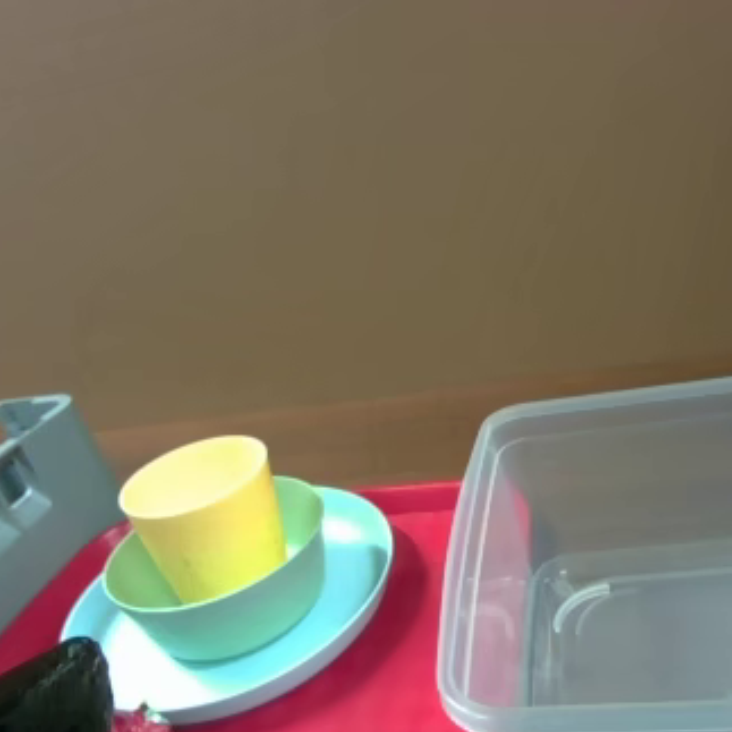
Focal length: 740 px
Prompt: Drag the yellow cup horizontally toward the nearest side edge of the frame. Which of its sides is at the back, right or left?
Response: right

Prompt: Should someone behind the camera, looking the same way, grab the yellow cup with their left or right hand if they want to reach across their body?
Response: right

